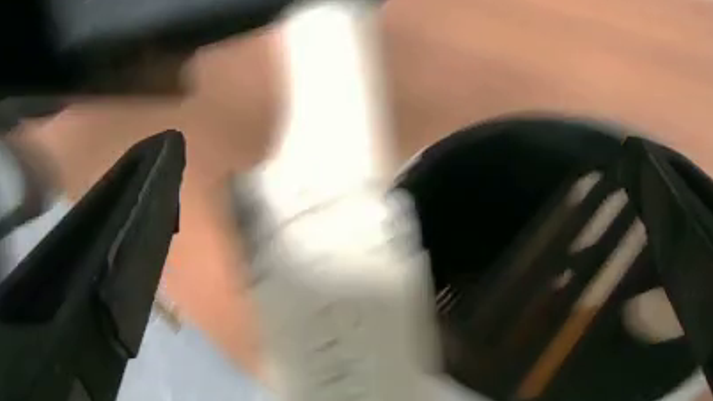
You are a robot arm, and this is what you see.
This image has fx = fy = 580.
farther of the spot at pixel (692,247) and the spot at pixel (16,377): The spot at pixel (692,247).
the spot at pixel (7,359) depth value: 6.9cm.
3D dist the spot at pixel (16,377) to the spot at pixel (554,377): 18.8cm.
less depth (the spot at pixel (201,18) vs the spot at pixel (554,377)): The spot at pixel (201,18).
line length the spot at pixel (692,247) to the spot at pixel (201,18): 11.0cm.
range the spot at pixel (573,293) to the spot at pixel (410,6): 58.8cm.
camera range to the spot at pixel (573,293): 23.2cm.
distance camera to the spot at pixel (410,6): 74.3cm.
